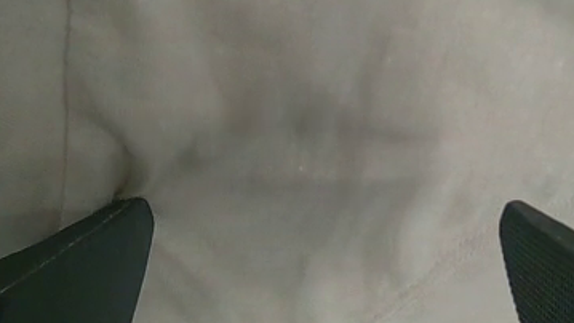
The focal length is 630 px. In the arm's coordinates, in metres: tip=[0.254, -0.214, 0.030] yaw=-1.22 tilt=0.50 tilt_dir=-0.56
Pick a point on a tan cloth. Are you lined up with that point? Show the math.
Tan cloth: pixel (331, 3)
Where the gripper would land: (293, 174)
Offset right in the picture ~ 0.009 m
Offset up in the picture ~ 0.046 m
Picture right, in the arm's axes = (cos(yaw), sin(yaw)) = (cos(-1.22), sin(-1.22)) = (0.344, -0.939)
Picture up, in the arm's axes = (-sin(yaw), cos(yaw)) = (0.939, 0.344)
Move = offset right * picture right + offset up * picture up = 0.009 * (0.344, -0.939) + 0.046 * (0.939, 0.344) = (0.046, 0.007) m
Target = tip + move = (0.254, -0.214) + (0.046, 0.007) = (0.300, -0.207) m
Length of the move = sqrt(0.046**2 + 0.007**2) = 0.047 m
Lined up (within 0.02 m)? 0.047 >= 0.02, so no
